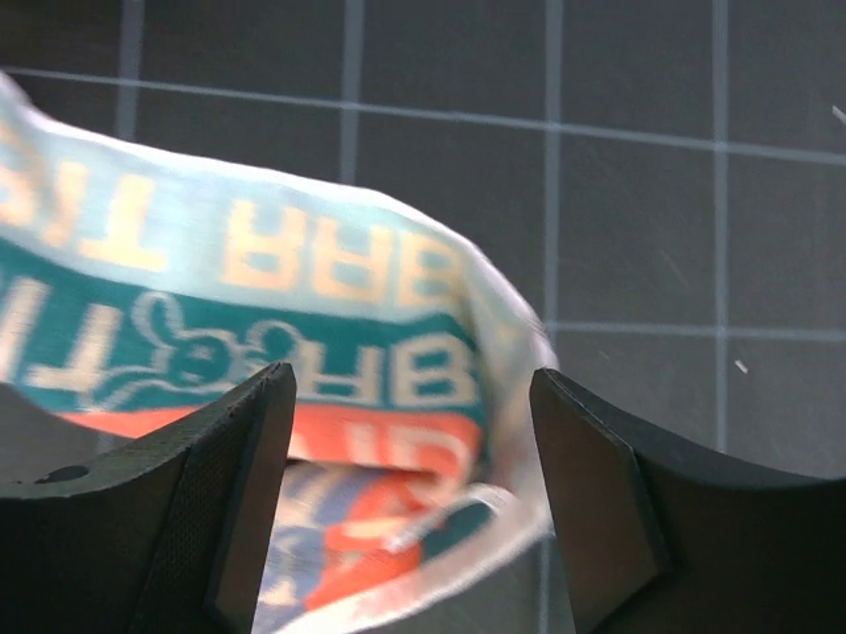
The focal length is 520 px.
The distance from the fingertips to the cloth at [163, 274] is 15 centimeters.
